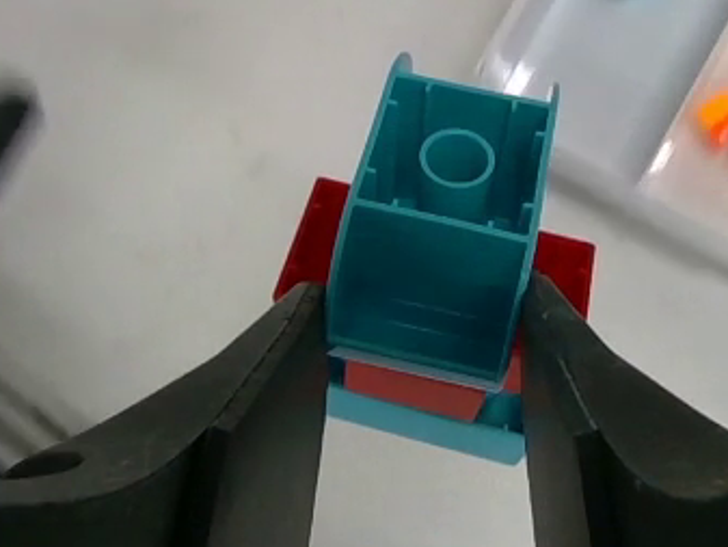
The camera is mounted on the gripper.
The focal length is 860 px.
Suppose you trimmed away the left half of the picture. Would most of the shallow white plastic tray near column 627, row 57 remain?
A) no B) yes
B) yes
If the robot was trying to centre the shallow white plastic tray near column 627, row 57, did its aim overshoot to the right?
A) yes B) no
B) no
